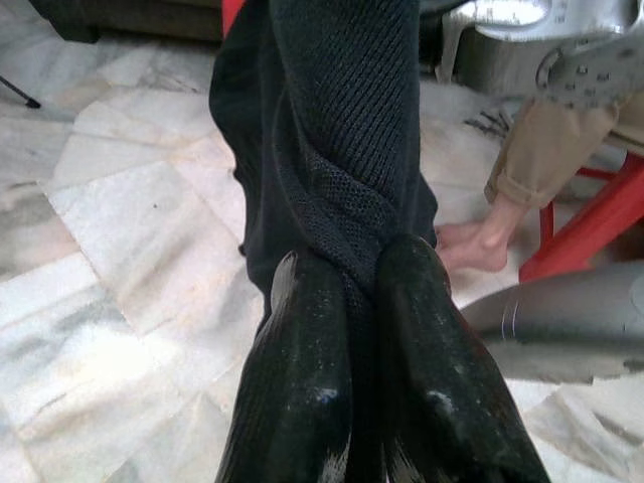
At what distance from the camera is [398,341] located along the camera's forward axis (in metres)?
0.062

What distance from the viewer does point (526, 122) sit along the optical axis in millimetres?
703

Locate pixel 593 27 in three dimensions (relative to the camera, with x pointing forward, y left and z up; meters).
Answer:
(0.199, -0.131, 0.104)

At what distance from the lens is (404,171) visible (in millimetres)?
85

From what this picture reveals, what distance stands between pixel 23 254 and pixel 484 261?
1.074m

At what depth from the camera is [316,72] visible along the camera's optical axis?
0.280 feet

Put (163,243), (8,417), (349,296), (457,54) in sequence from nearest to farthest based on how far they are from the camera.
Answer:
(349,296) < (457,54) < (8,417) < (163,243)

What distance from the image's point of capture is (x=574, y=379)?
1.166ft

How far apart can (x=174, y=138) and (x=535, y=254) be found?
1.030 metres

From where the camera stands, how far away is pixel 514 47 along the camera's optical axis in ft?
0.689

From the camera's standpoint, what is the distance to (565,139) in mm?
672

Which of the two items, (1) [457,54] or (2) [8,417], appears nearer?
(1) [457,54]

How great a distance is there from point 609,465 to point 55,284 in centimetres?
125.5

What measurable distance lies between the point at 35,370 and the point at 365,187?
39.70 inches

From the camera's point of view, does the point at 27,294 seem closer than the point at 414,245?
No

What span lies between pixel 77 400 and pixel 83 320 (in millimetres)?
173

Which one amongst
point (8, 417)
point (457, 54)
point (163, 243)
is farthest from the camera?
point (163, 243)

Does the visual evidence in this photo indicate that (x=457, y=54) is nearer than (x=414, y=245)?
No

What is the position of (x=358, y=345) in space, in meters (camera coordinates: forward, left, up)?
(0.071, -0.006, -0.018)

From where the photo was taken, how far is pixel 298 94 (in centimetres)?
8.9

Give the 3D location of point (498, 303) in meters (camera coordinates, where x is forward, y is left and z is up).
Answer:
(0.394, -0.167, -0.061)

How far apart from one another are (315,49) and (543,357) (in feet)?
1.174

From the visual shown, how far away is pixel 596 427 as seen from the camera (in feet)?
2.815
